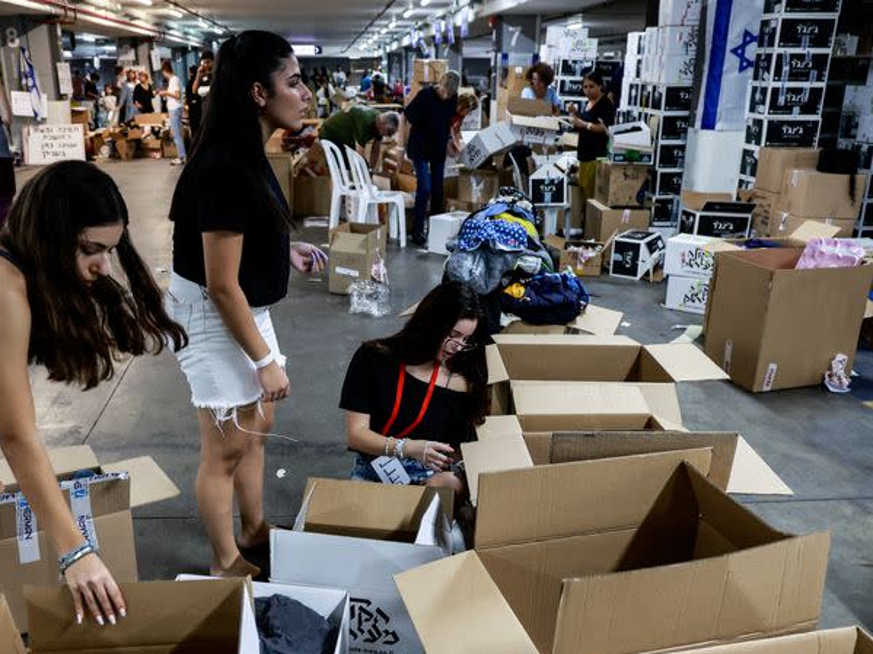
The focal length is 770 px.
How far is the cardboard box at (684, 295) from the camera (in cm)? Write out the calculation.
Endpoints: (665, 292), (708, 297)
Real size ≈ 27.2 cm
Apparent size = √((708 - 665)² + (297 - 292)²) = 43 px
Depth = focal length × real size / apparent size = 770 × 27.2 / 43 = 487.1 cm
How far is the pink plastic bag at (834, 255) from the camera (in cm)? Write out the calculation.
Endpoints: (799, 256), (866, 253)
Real size ≈ 31.1 cm
Apparent size = √((866 - 799)² + (256 - 253)²) = 67 px
Depth = focal length × real size / apparent size = 770 × 31.1 / 67 = 357.4 cm
